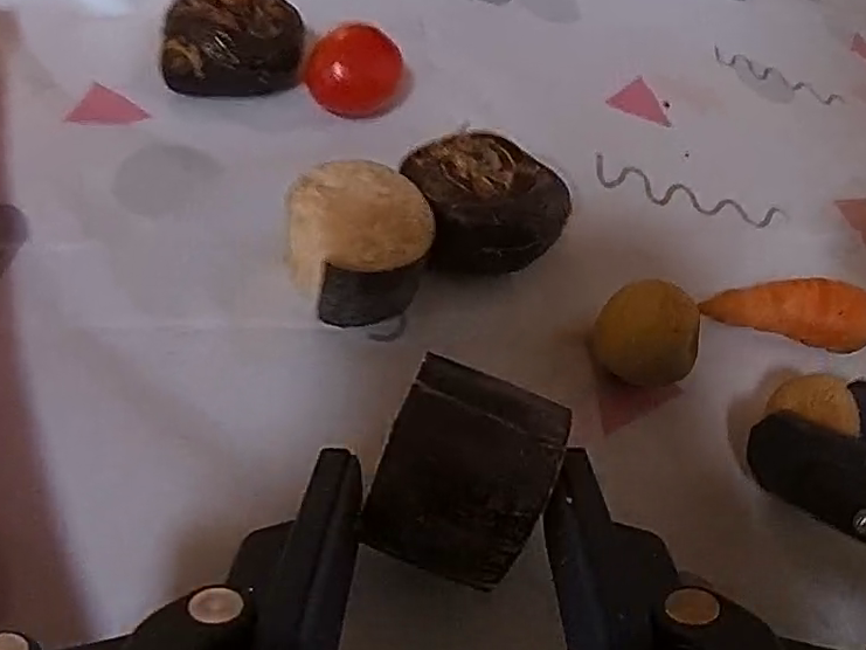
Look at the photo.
- The carrot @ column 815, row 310 is the destination. Which way should the cherry tomato @ column 353, row 67 be pushed: left or right?
A) left B) right
- B
- Toward which side of the frame must the small potato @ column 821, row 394 be moved to get to the cherry tomato @ column 353, row 67? Pick left or right.
A) left B) right
- A
- Does the cherry tomato @ column 353, row 67 come in wider than 4.7 centimetres?
A) Yes B) No
- B
- The cherry tomato @ column 353, row 67 is the goal: which vertical direction on screen gets the carrot there?
A) down B) up
- B
